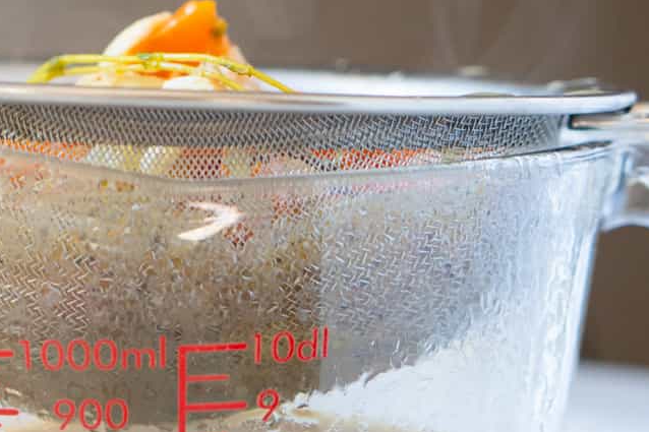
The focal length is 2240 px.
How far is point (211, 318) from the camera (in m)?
0.348
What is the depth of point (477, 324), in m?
0.373
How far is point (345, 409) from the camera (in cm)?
36.2
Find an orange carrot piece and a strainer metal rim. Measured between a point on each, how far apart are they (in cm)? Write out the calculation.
Orange carrot piece: pixel (187, 32), depth ≈ 42.8 cm
Strainer metal rim: pixel (166, 99), depth ≈ 33.5 cm
Difference in the image plane ≈ 2.8 cm
Depth difference = 42.8 − 33.5 = 9.3 cm
Straight-line distance = √(difference in the image plane² + depth difference²) = √(2.8² + 9.3²) = 9.7 cm
